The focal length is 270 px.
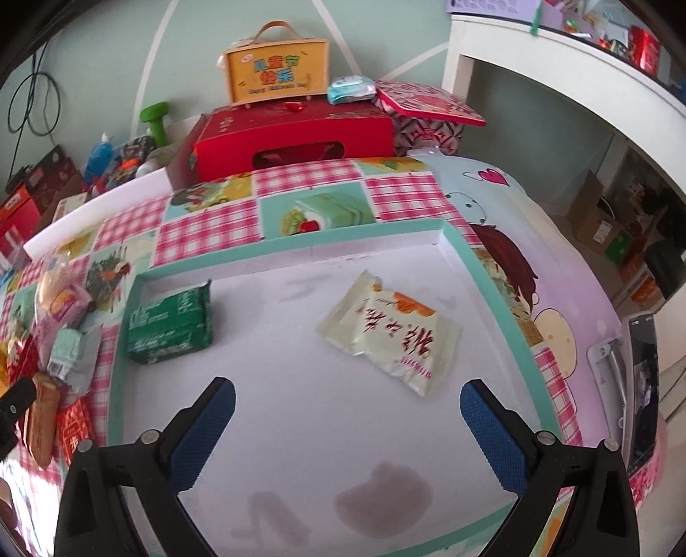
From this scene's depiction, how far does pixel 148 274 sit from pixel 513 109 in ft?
3.36

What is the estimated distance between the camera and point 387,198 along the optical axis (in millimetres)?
297

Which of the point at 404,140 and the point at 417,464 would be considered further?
the point at 404,140

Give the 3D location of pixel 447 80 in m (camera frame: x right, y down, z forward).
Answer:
(0.253, -0.497, 0.502)

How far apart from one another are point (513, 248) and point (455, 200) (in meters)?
0.09

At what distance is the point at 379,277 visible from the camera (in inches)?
8.94

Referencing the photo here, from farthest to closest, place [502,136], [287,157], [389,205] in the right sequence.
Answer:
[502,136] → [287,157] → [389,205]

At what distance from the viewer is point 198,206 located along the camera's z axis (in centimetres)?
28.6

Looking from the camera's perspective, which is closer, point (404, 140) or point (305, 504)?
point (305, 504)

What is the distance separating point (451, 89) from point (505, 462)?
2.353ft

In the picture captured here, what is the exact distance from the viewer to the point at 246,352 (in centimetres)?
18.4

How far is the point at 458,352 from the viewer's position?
0.18m

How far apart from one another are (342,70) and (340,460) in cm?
72.5

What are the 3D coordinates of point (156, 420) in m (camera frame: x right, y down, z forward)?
(-0.140, 0.101, 0.145)

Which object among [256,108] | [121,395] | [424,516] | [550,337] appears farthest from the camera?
[256,108]

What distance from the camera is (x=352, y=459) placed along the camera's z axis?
0.14 metres

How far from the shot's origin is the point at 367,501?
4.73 inches

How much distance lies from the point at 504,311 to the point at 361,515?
0.560 feet

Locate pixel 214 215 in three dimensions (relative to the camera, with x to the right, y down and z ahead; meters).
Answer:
(-0.144, -0.073, 0.277)

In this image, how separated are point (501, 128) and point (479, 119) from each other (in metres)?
0.41

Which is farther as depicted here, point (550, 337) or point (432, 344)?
point (550, 337)

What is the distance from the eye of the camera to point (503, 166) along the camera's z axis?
32.11 inches

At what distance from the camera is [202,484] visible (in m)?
0.12
